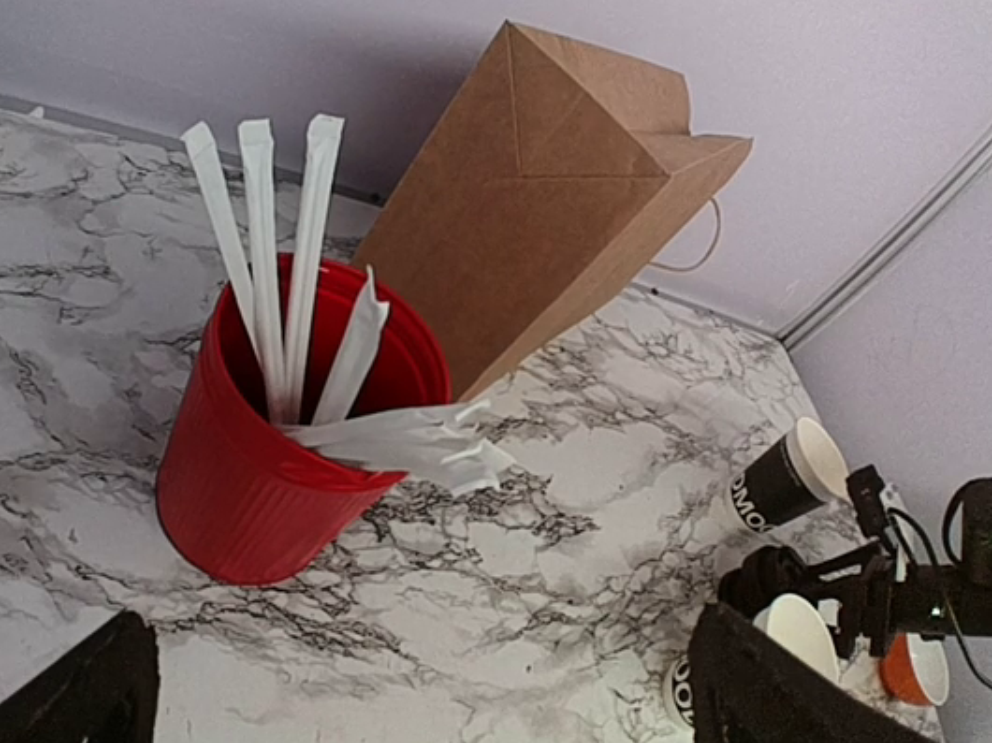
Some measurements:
Figure out whether the paper bag at x=554, y=201 lies left or right of the hand. Use a full sentence.
Answer: Horizontally, the paper bag at x=554, y=201 is offset from the gripper to the right.
camera view, up or down, to get the fingers pointed at the paper bag at x=554, y=201
Use a full sentence.
Answer: For the fingers to point right at the paper bag at x=554, y=201, the wrist-cam view says move up.
Tell me how much farther the gripper must advance to line up with the paper bag at x=554, y=201. No need to be exact. Use a full sentence.
Answer: Looking down the gripper's axis, the fingertips are behind the paper bag at x=554, y=201 by 25 centimetres.
